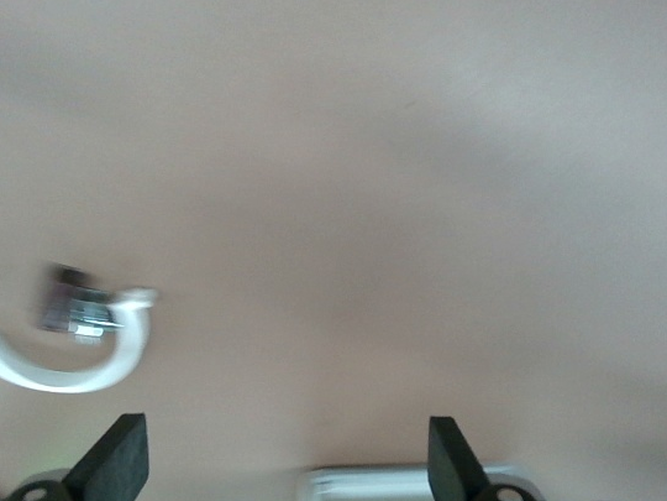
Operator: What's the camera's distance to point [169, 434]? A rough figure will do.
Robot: About 56 cm.
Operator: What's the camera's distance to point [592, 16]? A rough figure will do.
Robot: About 41 cm.
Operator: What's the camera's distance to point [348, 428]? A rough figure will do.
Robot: About 59 cm.
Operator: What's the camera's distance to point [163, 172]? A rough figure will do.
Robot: About 42 cm.
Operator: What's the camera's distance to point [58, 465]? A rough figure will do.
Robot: About 57 cm.
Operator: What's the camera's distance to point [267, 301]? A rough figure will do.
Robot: About 49 cm.
